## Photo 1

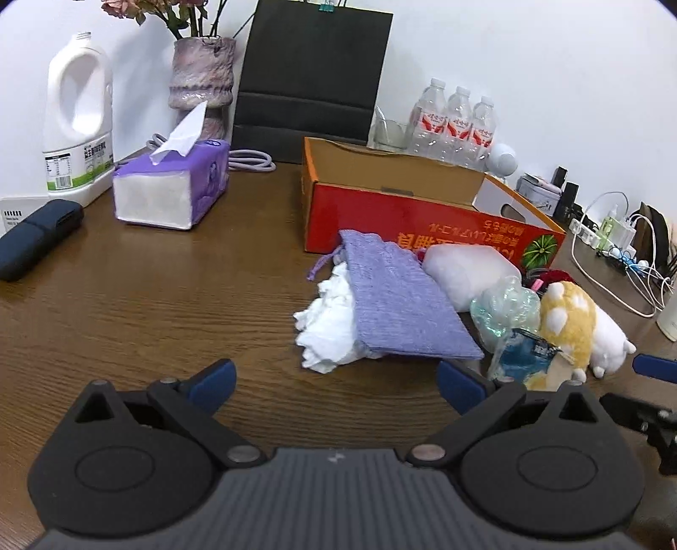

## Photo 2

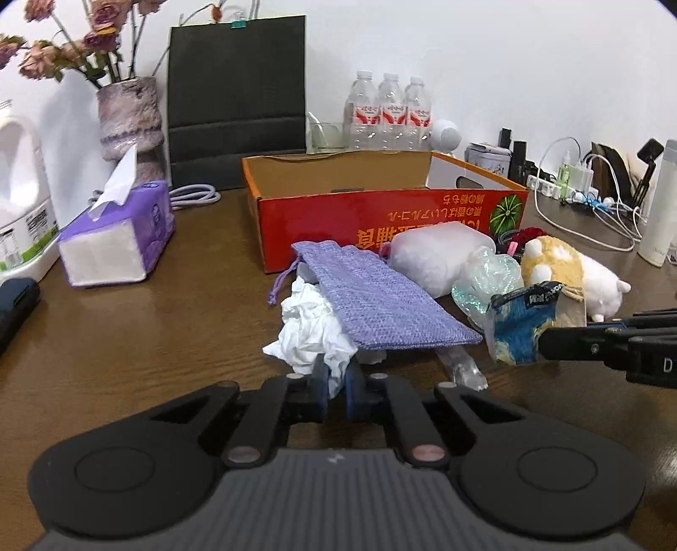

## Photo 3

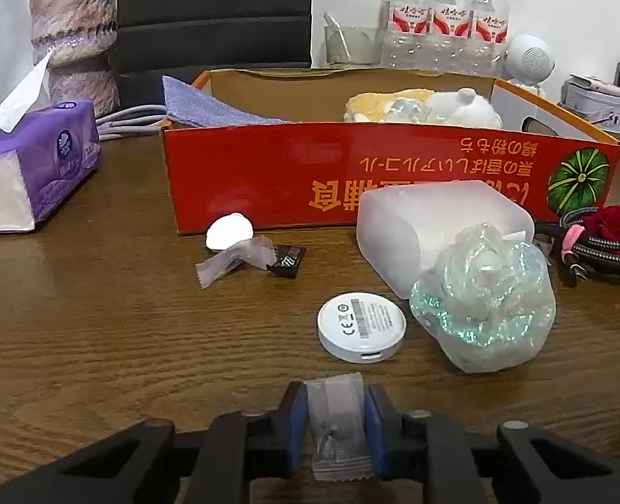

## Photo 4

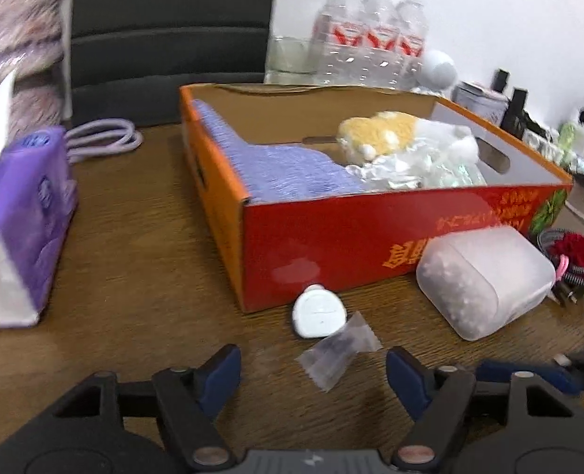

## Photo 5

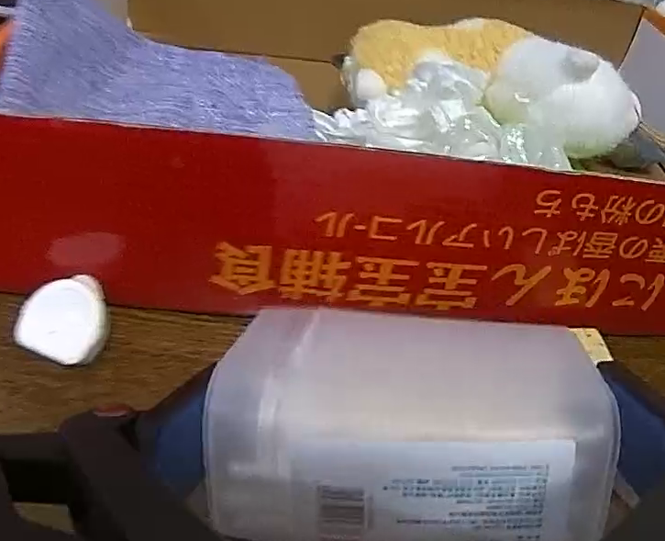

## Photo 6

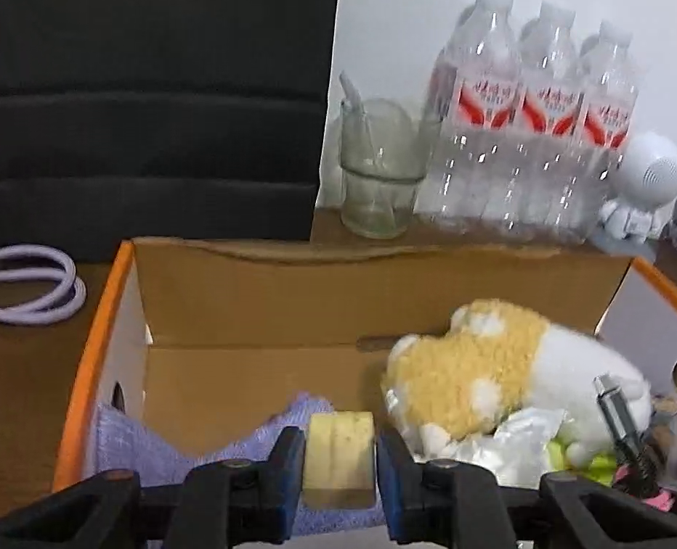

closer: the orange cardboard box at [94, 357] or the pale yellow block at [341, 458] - the pale yellow block
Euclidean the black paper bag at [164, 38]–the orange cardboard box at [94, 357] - 231 millimetres
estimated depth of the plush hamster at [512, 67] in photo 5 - 290 millimetres
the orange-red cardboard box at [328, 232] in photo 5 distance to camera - 203 millimetres
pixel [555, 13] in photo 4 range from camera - 566 millimetres
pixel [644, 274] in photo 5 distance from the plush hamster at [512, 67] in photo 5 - 120 millimetres
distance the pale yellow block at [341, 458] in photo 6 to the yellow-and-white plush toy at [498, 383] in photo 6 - 133 millimetres
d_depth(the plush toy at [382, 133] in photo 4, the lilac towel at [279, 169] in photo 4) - 57 millimetres
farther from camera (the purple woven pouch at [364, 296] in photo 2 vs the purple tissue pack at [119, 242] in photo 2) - the purple tissue pack
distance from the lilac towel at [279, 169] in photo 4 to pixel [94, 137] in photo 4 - 259 millimetres
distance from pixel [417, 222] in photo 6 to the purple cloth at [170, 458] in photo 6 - 361 millimetres
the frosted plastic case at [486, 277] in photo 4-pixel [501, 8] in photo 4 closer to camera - the frosted plastic case at [486, 277] in photo 4
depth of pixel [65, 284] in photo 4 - 190 millimetres
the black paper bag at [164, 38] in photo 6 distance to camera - 324 millimetres
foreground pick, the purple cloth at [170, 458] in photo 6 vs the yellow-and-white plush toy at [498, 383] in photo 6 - the purple cloth
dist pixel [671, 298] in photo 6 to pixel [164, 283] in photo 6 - 310 millimetres
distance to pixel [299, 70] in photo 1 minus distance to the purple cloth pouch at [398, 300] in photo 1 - 252 millimetres
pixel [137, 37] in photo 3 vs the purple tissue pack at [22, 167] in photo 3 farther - pixel [137, 37] in photo 3
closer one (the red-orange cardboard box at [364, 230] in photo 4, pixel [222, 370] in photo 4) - pixel [222, 370] in photo 4
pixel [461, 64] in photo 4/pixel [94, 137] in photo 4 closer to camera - pixel [94, 137] in photo 4
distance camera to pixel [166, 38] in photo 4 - 358 millimetres
